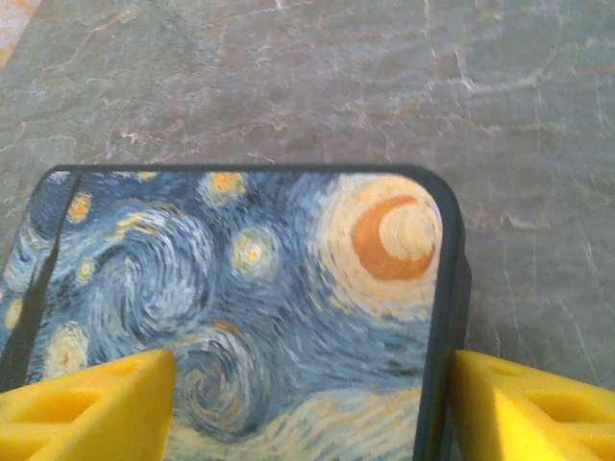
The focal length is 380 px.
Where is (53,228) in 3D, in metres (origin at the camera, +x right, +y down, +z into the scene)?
(-0.101, 0.000, 0.146)

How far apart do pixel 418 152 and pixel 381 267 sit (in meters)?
0.10

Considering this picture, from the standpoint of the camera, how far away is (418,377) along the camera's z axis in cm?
7.4

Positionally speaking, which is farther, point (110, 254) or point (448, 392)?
point (110, 254)

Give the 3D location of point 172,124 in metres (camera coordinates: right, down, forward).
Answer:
(-0.095, -0.070, 0.256)

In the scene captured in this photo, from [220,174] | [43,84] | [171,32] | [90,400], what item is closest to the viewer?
[90,400]

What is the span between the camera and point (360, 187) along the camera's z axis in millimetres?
92

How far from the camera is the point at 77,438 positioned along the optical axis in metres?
0.06

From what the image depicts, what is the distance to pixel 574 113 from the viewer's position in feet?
0.48

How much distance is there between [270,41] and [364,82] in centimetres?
8.0

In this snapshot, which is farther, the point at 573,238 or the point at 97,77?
the point at 97,77

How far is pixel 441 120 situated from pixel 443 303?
0.12 m

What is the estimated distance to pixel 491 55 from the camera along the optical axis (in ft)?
0.55

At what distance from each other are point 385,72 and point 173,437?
0.18m

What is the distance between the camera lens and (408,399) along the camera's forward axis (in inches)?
2.89

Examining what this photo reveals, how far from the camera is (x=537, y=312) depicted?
0.432 ft

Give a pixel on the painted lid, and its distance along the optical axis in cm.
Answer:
[288, 288], 9.2 cm

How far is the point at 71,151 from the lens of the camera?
304 mm
